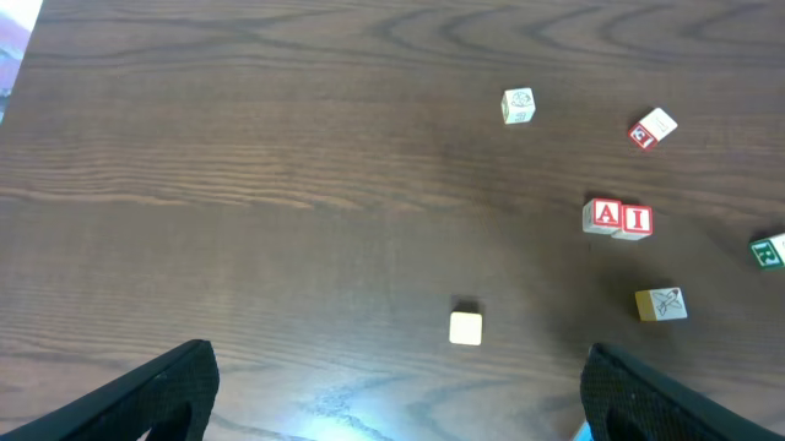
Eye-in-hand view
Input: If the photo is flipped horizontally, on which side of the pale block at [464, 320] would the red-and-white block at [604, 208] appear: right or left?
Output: left
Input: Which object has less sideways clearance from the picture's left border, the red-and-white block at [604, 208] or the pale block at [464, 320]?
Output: the pale block
